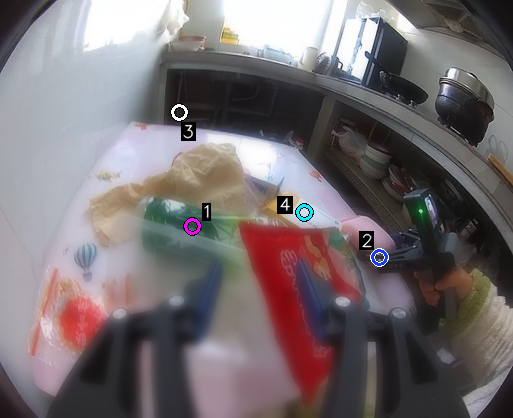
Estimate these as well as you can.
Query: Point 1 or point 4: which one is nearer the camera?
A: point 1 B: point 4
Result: A
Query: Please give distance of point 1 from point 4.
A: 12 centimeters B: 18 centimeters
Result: B
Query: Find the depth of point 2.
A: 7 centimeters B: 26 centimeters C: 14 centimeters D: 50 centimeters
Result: B
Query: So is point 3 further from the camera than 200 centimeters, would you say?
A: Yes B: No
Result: B
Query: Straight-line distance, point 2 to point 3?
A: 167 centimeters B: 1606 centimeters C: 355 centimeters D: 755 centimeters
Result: A
